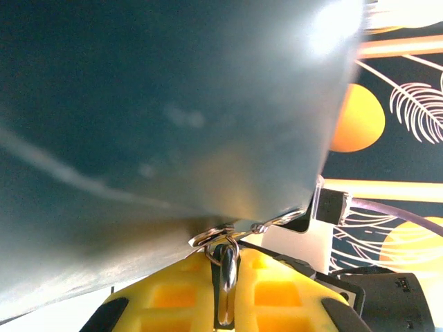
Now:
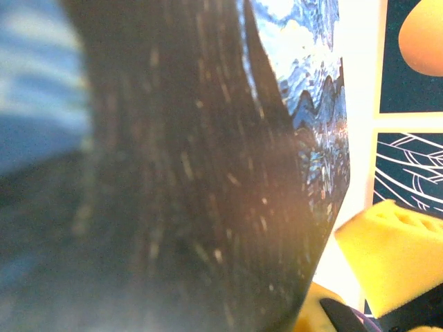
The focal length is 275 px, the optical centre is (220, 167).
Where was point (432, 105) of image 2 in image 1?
[334, 174]
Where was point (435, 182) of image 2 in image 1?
[339, 238]
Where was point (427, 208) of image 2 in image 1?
[335, 261]
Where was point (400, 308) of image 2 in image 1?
out of view
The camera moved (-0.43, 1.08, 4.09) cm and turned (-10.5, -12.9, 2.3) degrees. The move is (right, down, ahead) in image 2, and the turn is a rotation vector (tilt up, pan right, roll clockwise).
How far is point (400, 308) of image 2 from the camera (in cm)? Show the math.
Same point in image 1: out of view, so can't triangulate
Depth by eye ≈ 12.9 cm
